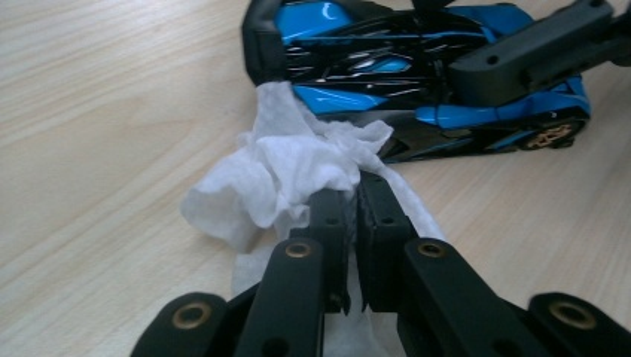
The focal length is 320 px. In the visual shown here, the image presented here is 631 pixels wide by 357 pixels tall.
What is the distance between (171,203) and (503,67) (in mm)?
112

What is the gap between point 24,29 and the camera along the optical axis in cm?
13.2

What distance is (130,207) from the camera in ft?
0.350

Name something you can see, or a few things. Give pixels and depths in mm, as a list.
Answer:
- wipe [289, 167]: 82 mm

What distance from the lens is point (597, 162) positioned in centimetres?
14.7

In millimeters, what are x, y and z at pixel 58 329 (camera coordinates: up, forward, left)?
(-42, 89, 71)

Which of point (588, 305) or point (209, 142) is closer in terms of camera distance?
point (588, 305)

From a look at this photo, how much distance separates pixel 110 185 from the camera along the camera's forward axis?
10.9 centimetres

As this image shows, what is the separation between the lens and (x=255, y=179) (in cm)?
8.2

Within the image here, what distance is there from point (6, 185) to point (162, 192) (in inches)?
1.90

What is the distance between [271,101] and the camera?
0.095m

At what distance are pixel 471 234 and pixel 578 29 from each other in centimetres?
7.2

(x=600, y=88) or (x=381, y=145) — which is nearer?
(x=381, y=145)

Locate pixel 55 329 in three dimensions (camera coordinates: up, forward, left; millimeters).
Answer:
(-42, 89, 72)

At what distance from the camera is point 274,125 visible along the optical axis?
0.305 ft

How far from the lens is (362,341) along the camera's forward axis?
0.270 feet

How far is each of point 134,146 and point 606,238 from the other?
0.187 meters

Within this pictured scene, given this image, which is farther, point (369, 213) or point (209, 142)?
point (209, 142)
